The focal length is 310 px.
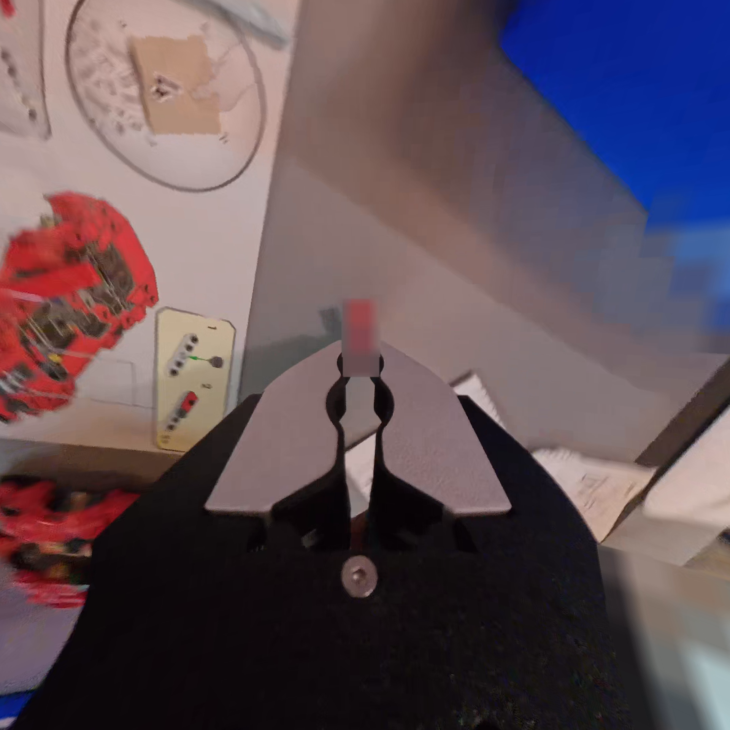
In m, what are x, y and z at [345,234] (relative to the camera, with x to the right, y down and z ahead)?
(-0.008, -0.056, 0.131)

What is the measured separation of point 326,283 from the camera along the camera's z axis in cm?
13.9

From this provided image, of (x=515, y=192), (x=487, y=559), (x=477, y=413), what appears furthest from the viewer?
(x=515, y=192)

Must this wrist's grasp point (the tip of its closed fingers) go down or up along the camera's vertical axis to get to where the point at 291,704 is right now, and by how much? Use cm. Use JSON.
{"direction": "down", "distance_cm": 5.2}

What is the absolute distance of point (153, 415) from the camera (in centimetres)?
15.2

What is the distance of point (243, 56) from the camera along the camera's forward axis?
0.325ft

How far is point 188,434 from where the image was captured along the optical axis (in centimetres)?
16.0

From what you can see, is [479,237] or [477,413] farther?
[479,237]

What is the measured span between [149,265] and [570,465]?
0.273m

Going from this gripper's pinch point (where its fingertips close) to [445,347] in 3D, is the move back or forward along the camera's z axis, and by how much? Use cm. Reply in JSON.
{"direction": "forward", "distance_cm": 2.0}

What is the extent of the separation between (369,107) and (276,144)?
0.121ft

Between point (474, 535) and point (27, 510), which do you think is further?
point (27, 510)

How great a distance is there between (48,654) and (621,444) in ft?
1.448

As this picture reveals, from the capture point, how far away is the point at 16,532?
14.1cm

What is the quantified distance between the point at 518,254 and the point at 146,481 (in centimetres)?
22.8

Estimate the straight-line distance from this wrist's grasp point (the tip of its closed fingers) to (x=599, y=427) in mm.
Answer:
187

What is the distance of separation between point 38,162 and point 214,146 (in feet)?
0.188

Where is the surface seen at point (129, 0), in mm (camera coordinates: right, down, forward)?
(-69, -106, 90)

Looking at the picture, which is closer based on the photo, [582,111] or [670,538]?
[582,111]

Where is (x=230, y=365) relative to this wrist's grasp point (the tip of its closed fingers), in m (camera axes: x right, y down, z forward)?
(-0.063, 0.010, 0.003)

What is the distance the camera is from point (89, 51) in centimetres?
9.3

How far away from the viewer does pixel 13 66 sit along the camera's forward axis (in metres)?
0.091

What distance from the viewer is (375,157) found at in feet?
0.394

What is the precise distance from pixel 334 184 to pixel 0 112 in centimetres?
10.5

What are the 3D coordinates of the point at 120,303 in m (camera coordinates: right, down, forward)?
(-0.101, -0.026, 0.126)

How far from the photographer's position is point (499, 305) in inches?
6.24

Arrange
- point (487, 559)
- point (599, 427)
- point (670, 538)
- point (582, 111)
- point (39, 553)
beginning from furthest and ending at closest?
point (670, 538)
point (599, 427)
point (39, 553)
point (582, 111)
point (487, 559)
